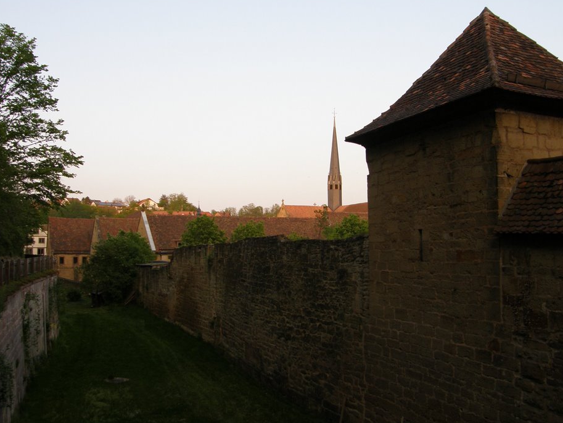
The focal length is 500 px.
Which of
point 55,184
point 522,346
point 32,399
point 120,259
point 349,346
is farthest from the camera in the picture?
point 120,259

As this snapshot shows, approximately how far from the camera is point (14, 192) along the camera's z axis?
1681 cm

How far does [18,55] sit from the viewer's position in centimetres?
1983

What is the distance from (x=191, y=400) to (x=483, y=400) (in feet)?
22.2

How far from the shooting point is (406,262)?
7678 millimetres

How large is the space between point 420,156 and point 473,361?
9.80 ft

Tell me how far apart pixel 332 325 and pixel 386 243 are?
2349mm

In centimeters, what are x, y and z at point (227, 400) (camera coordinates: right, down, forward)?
(-120, 418, 1107)

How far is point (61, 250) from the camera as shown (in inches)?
1919

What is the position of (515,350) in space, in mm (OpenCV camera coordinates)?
(2745, 1630, 5836)

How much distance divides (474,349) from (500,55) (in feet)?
13.2

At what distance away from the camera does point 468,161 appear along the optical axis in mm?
6582

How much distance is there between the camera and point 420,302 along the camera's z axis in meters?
7.39

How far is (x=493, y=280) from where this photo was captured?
20.1 feet

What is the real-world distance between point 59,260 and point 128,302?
23410mm

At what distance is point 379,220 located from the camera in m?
8.28

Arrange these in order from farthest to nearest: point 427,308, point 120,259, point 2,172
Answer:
point 120,259, point 2,172, point 427,308

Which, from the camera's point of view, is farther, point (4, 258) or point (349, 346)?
point (4, 258)

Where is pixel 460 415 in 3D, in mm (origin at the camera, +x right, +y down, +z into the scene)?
(2375, 2703, 6608)

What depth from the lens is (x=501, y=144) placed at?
621 centimetres

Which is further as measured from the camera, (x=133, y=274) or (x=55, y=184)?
(x=133, y=274)

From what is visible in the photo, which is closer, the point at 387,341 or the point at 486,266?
the point at 486,266

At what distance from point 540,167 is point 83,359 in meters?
13.7
